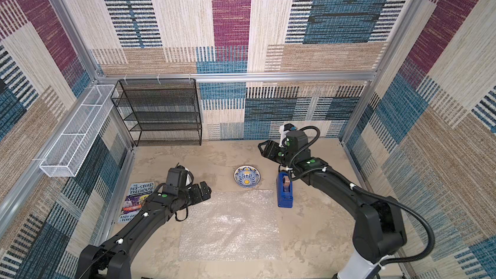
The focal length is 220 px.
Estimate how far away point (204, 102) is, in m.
1.085
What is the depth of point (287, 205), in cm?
97.0
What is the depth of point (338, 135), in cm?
126.5
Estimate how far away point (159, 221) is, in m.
0.573
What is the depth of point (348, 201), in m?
0.534
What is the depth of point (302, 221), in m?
0.942
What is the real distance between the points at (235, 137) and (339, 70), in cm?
58.9
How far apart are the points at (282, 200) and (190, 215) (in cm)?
39.5
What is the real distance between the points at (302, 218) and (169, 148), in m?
0.753
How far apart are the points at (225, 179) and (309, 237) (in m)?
0.440
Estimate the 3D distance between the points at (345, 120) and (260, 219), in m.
0.710
